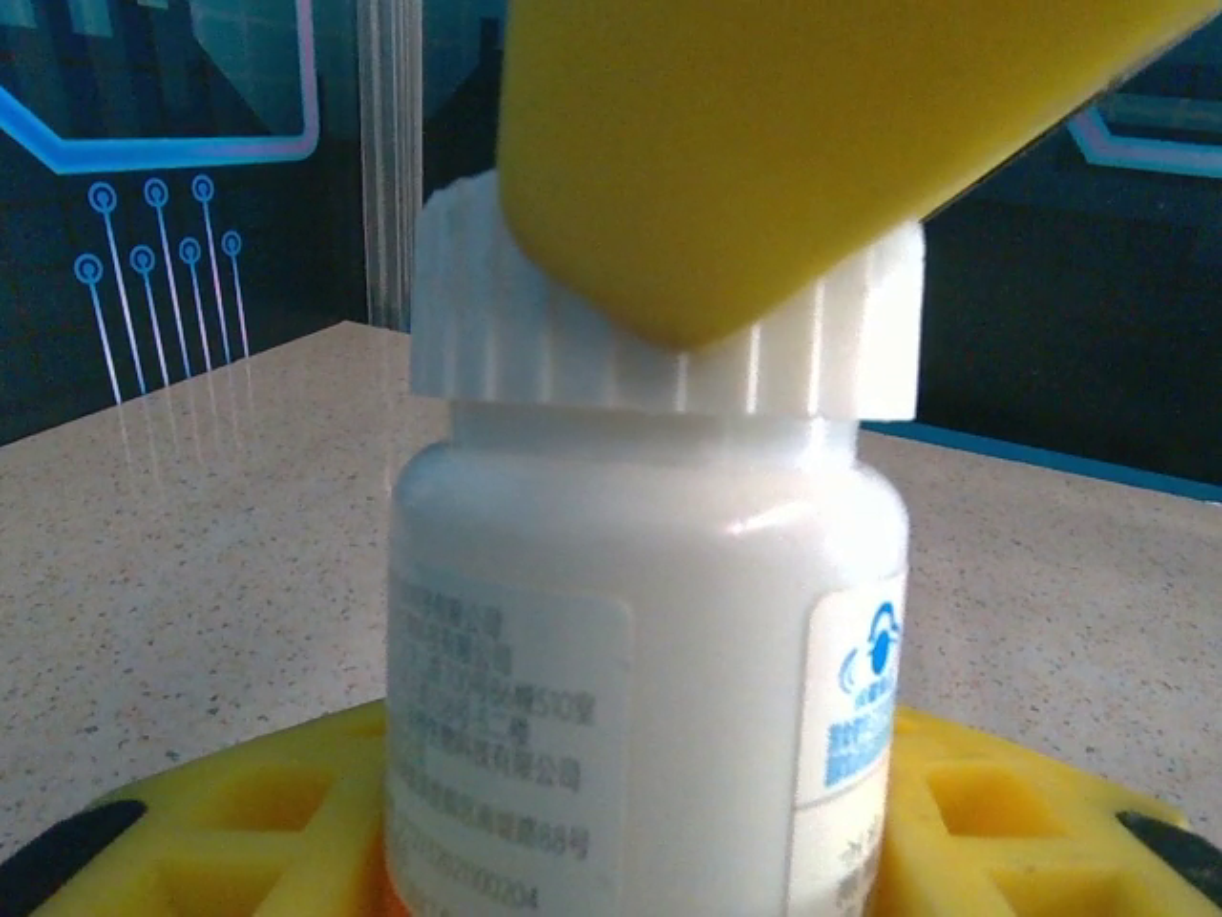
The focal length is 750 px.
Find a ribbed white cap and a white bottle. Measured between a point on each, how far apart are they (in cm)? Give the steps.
Ribbed white cap: at (503, 333), depth ≈ 5.0 cm
White bottle: at (652, 553), depth ≈ 4.7 cm
Difference in the image plane ≈ 1.7 cm
Depth difference = 5.0 - 4.7 = 0.3 cm
Straight-line distance = sqrt(difference in the image plane^2 + depth difference^2) = sqrt(1.7^2 + 0.3^2) = 1.7 cm
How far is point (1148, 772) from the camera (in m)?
0.276
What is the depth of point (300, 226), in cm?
59.5
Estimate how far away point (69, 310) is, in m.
0.432
